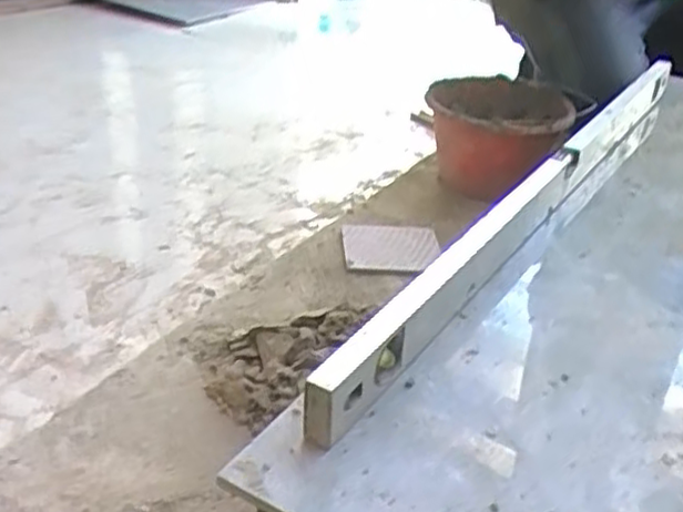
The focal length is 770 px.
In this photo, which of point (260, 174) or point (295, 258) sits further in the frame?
point (260, 174)

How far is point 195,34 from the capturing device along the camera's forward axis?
2.275 meters

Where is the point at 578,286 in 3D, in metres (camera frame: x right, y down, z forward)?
(0.213, 0.027, 0.701)

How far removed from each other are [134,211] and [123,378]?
0.742 m

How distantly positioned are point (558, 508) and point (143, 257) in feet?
3.714

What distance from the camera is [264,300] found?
1.019 meters

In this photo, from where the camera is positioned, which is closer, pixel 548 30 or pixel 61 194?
pixel 548 30

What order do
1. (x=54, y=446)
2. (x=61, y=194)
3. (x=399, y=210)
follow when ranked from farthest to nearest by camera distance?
(x=61, y=194) > (x=399, y=210) > (x=54, y=446)

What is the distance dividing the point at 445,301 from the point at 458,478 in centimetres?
16.2

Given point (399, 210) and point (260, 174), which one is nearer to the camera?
point (399, 210)

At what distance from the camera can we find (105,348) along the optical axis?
46.51 inches

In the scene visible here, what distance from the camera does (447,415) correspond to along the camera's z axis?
54.5 centimetres

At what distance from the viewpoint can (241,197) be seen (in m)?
1.615

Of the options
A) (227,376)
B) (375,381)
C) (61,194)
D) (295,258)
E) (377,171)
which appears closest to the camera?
(375,381)

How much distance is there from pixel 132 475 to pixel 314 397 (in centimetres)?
34.5

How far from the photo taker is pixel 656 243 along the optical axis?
30.85 inches

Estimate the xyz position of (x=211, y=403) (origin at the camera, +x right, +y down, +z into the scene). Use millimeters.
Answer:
(-145, 165, 853)

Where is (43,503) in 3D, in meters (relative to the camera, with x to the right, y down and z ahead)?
(-0.279, 0.232, 0.714)

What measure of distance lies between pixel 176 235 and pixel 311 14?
1457 millimetres

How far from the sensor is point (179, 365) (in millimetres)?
903

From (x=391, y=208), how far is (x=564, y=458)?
0.772 meters

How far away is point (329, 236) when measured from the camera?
1.159m

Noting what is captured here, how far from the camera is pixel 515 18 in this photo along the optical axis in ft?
4.743
